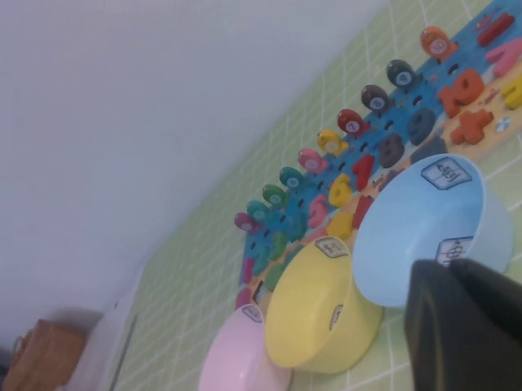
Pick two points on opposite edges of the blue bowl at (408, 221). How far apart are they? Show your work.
Real span ≈ 11.6 cm
Opposite edges: (352, 254), (501, 201)
Span in the image = √((501 - 352)² + (254 - 201)²) = 158 px
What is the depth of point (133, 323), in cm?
109.3
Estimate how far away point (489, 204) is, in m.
0.30
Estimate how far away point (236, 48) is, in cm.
82.3
